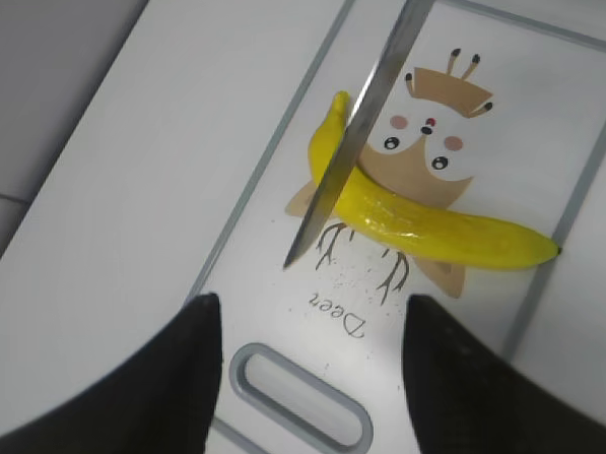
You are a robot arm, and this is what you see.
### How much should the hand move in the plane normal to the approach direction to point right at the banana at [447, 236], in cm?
8.9 to the right / 6.1 down

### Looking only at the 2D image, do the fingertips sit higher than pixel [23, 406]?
yes

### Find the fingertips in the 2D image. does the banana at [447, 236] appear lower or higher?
higher

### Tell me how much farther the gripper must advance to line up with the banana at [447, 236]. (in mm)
189

